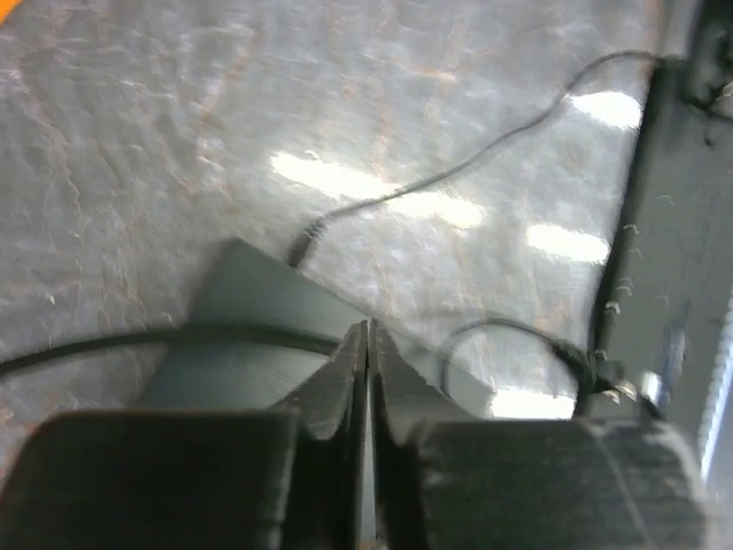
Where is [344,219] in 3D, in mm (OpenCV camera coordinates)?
(-15, -30, 233)

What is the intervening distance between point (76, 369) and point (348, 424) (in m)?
0.184

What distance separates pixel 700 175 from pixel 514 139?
151 mm

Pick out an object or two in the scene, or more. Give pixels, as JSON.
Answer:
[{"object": "thin black cable", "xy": [92, 346]}]

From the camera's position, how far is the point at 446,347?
10.23 inches

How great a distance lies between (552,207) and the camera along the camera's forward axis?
0.903ft

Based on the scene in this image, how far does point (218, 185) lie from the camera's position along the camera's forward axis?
212mm

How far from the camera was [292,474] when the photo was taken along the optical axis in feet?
0.113

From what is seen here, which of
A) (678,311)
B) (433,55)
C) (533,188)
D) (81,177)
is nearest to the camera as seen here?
(81,177)

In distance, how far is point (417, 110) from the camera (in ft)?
0.792

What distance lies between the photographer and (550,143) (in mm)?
271

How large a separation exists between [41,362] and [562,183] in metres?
0.291

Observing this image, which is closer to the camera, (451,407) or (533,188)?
(451,407)

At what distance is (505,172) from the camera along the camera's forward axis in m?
0.262

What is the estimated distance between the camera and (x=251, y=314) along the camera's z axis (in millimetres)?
198

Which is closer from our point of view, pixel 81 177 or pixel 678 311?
pixel 81 177

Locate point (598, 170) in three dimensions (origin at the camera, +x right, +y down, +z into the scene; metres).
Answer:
(0.144, -0.068, 0.284)

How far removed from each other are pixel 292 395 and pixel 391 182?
17.1 cm
